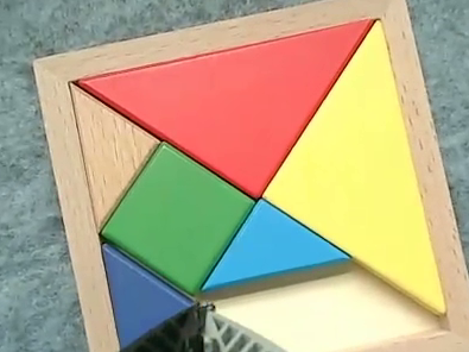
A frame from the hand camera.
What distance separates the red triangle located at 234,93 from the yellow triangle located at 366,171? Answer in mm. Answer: Approximately 48 mm.
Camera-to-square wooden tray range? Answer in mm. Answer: Somewhere near 169 mm.
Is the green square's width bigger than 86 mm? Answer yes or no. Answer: no
